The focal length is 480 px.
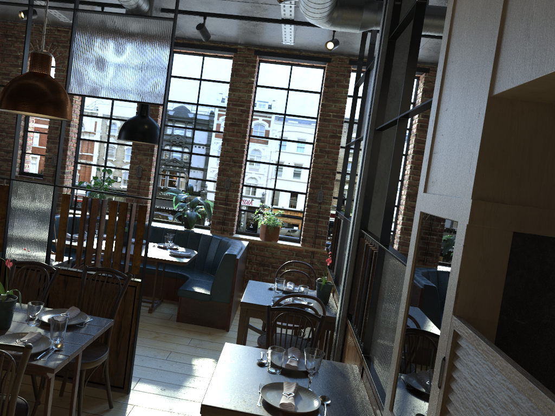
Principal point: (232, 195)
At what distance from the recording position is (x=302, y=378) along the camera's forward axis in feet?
7.77

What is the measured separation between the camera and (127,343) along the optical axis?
11.3ft

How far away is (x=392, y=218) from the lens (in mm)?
2471

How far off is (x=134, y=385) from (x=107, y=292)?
0.85 m

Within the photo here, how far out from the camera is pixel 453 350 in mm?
1296

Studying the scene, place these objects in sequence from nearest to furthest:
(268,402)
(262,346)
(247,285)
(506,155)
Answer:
(506,155), (268,402), (262,346), (247,285)

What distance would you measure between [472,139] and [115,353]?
289 cm

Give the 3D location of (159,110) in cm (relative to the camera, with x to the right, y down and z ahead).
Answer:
(-98, -114, 640)

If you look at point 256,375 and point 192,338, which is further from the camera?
point 192,338

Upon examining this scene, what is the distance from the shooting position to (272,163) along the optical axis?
6498 mm

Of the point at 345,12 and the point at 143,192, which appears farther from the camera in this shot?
the point at 143,192

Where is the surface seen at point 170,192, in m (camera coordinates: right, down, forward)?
(-0.81, -0.05, 6.36)

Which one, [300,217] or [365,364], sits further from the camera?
[300,217]

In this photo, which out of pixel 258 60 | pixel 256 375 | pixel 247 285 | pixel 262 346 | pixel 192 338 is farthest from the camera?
pixel 258 60

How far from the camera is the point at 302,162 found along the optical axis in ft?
21.3

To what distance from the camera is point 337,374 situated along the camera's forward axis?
2.49m

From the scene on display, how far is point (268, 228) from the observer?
20.4 ft

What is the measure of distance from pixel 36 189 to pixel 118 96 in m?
0.91

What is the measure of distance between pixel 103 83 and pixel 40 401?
2216 millimetres

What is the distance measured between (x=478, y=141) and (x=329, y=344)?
256 centimetres

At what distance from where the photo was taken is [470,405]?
116cm

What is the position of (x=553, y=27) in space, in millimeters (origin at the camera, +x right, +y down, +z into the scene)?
(679, -355, 1010)

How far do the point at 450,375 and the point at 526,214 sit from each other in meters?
0.48
